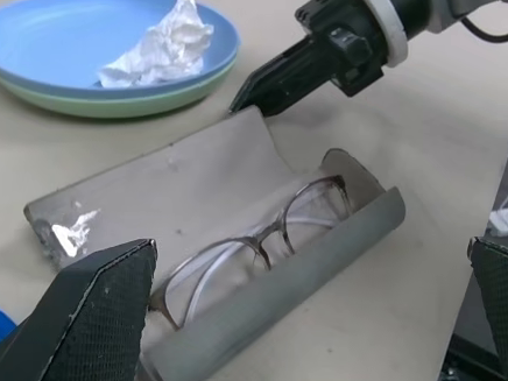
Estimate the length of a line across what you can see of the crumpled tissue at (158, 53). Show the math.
Real size ≈ 4.2 cm
Opposite edges: (143, 37), (183, 80)
Apparent size = √((183 − 143)² + (80 − 37)²) = 59 px
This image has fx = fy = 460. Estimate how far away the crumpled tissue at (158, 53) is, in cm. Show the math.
Distance = focal length × real size ÷ apparent size = 460 × 4.2 ÷ 59 = 32.7 cm
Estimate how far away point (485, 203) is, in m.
0.302
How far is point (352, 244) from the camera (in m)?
0.243
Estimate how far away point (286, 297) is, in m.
0.218
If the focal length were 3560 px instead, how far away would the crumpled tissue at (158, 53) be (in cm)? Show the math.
Distance = focal length × real size ÷ apparent size = 3560 × 4.2 ÷ 59 = 253.4 cm
